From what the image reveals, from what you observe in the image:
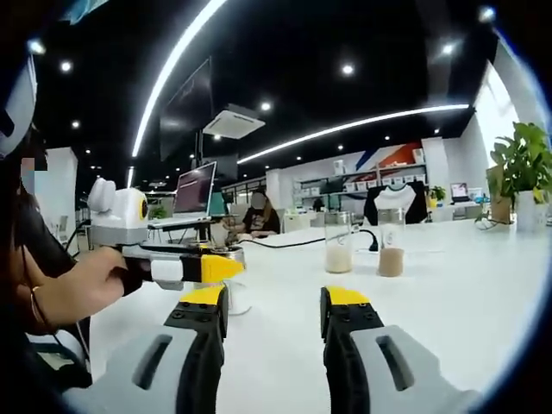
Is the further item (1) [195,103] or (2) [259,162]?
(2) [259,162]

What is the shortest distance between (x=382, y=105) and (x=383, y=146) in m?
1.73

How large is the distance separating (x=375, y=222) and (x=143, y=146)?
197.80 inches

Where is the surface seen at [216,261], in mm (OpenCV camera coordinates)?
(-59, 55, 172)

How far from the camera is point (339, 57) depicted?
1.85 meters

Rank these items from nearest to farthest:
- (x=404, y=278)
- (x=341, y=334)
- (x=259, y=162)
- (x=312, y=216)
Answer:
(x=341, y=334)
(x=404, y=278)
(x=312, y=216)
(x=259, y=162)

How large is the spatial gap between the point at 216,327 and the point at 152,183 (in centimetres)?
679.6

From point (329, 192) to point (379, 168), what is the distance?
188.5 centimetres

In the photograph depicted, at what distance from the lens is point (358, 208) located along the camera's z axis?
4.59 metres

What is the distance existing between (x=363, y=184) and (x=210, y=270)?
5.23 m

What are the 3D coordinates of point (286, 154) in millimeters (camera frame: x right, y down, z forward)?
(399, -1689, 5704)

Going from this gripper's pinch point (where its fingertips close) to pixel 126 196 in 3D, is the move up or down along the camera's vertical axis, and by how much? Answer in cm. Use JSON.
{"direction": "up", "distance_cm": 6.7}

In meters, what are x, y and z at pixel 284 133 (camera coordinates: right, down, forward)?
(0.251, -1.892, 4.394)

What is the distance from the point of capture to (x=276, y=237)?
888mm

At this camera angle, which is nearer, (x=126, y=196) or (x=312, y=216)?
(x=126, y=196)

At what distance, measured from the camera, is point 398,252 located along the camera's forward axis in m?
0.26

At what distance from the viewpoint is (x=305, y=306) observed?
0.22 m

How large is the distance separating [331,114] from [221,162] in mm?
2861

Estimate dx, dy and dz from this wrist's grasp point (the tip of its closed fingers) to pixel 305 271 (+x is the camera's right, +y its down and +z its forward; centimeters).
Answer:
(5.6, 8.2, 24.2)

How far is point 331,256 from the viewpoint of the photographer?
13.29 inches

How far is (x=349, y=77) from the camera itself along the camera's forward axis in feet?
7.48

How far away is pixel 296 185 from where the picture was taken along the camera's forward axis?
5998 millimetres

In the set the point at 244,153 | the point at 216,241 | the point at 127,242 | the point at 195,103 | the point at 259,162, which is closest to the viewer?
the point at 127,242

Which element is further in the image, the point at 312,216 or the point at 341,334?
the point at 312,216

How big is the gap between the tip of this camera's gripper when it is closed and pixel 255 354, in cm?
8.8

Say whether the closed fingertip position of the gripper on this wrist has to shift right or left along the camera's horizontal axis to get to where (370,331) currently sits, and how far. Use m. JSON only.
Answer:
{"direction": "right", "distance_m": 0.025}

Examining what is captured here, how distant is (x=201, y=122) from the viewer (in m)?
0.63
